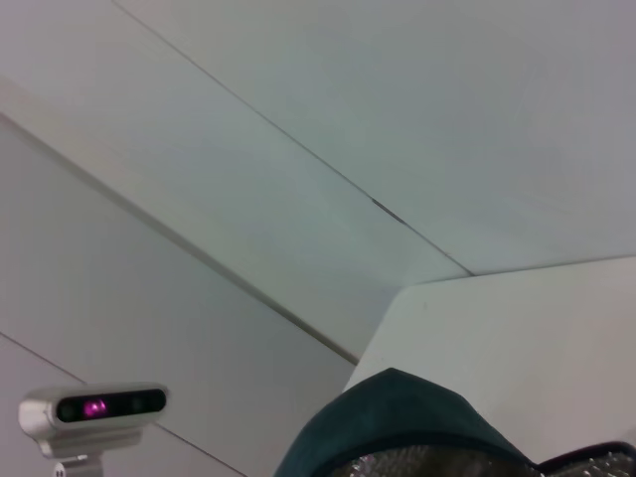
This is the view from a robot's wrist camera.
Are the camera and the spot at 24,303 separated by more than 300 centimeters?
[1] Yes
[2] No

2

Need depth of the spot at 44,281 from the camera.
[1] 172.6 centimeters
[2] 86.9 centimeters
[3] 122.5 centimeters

3

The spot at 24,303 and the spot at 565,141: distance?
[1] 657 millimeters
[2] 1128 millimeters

2

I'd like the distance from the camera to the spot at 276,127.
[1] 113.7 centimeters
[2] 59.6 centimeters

2

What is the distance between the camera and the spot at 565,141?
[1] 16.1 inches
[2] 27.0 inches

1

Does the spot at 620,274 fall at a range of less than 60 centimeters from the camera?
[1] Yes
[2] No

1

